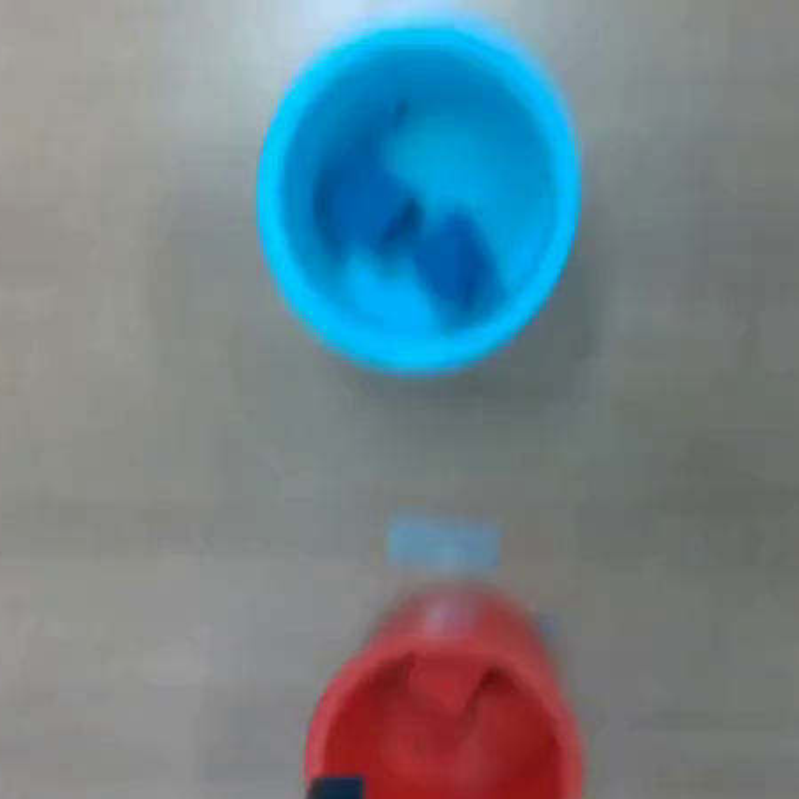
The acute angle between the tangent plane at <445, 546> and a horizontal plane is 0 deg.
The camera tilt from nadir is 12 deg.
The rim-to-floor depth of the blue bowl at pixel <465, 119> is 2.8in.
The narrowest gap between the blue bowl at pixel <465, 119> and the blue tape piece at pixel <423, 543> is 2.9in.
